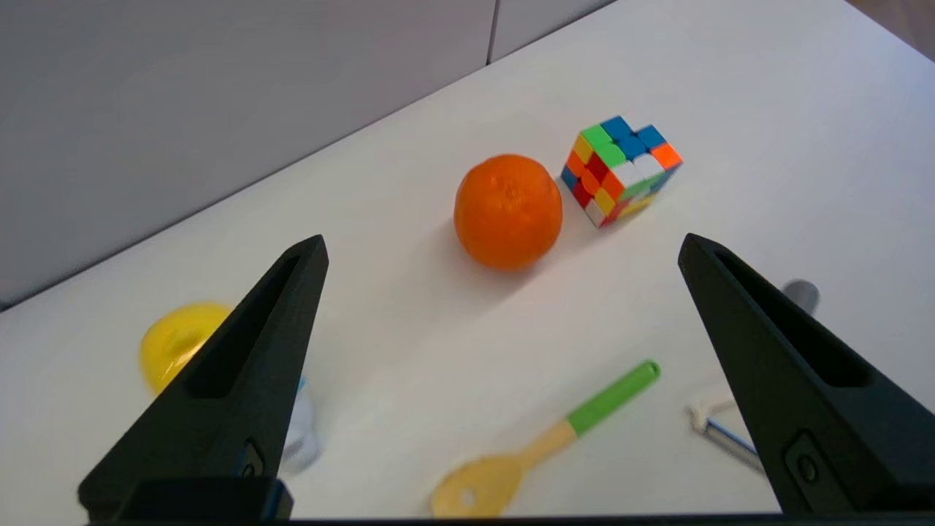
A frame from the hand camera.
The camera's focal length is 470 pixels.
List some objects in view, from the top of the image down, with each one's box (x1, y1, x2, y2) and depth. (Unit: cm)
- rubik's cube: [561, 116, 682, 227], 33.0 cm
- orange fruit: [454, 154, 562, 270], 30.0 cm
- yellow ball: [140, 302, 232, 394], 19.6 cm
- wooden spoon: [431, 360, 661, 517], 27.9 cm

